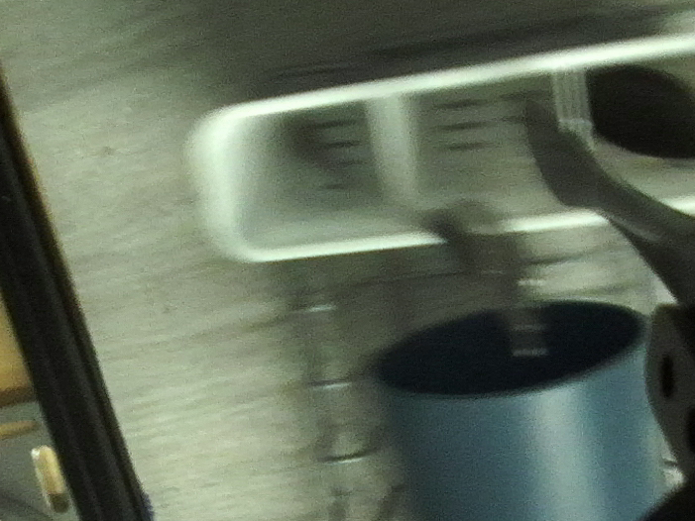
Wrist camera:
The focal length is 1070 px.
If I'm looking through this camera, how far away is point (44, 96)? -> ~41.0 centimetres.
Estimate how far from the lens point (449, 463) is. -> ~30.0 centimetres.
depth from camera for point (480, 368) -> ~30.4 centimetres.
